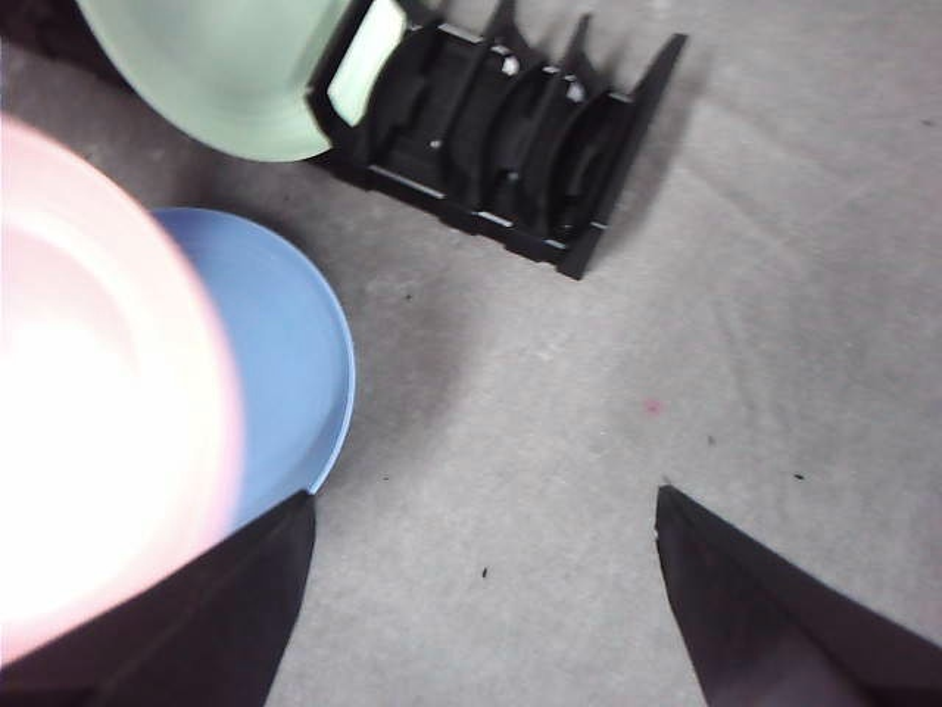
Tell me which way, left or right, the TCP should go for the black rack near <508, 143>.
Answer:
For the black rack near <508, 143>, it's right.
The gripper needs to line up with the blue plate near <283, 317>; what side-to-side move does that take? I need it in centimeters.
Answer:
Roughly 11.6 cm left for the blue plate near <283, 317>.
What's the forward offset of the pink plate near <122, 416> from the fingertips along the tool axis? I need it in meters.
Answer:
It's 0.114 m.
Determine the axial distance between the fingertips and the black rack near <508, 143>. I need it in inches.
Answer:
Roughly 12.3 in.
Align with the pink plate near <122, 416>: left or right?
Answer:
It's left for the pink plate near <122, 416>.
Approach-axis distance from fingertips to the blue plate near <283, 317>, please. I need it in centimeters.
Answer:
Looks like 26.2 cm.
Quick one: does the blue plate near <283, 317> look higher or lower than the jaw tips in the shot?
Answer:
The blue plate near <283, 317> is higher in the shot.
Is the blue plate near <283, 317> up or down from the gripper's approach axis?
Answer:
To aim directly at the blue plate near <283, 317>, the end effector must shift, in its own frame, down.
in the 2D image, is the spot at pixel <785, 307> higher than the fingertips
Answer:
Yes.
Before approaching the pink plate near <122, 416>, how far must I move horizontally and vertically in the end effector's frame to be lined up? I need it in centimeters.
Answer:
The sideways and vertical offset from the gripper's axis to the pink plate near <122, 416> is 13.2 cm left and 3.8 cm down.
